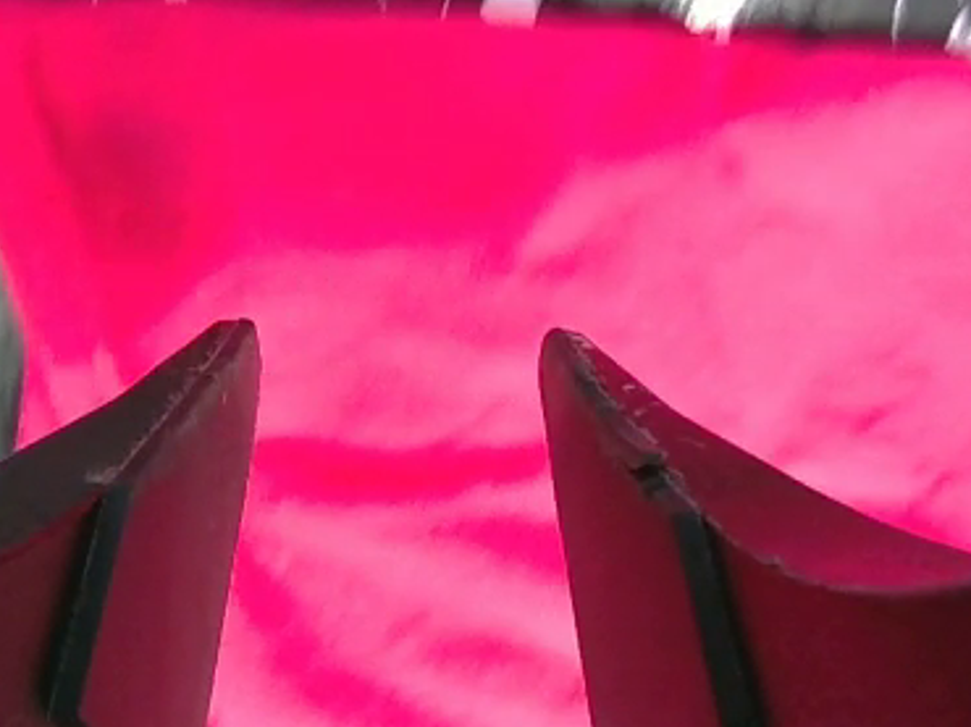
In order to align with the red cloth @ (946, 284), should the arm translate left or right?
right
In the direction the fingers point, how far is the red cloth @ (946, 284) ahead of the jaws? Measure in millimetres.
approximately 43mm
